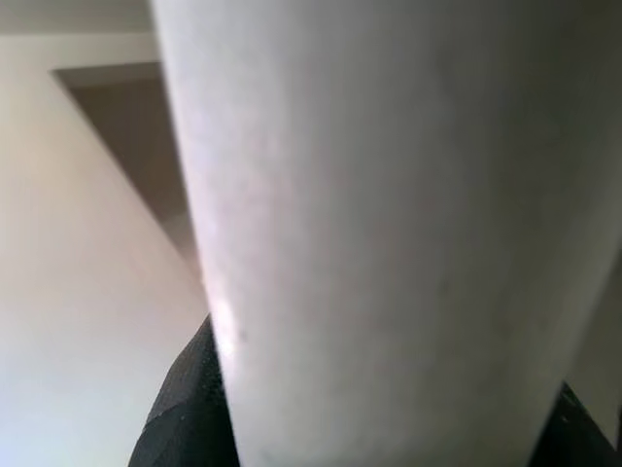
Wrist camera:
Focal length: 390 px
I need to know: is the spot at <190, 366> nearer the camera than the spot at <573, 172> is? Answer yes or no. No.
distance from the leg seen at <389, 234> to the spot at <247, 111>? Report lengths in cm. 2.1 cm.
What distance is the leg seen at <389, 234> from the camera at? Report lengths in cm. 4.4 cm.
